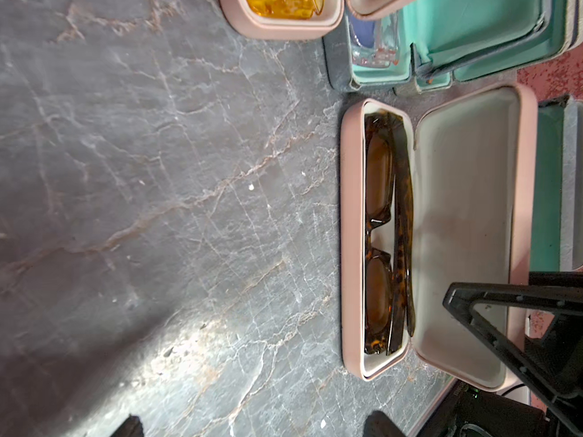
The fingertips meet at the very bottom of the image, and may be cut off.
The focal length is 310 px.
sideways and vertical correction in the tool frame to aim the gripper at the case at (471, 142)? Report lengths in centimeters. 13 cm right, 6 cm up
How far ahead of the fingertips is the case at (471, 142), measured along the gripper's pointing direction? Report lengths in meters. 0.13 m
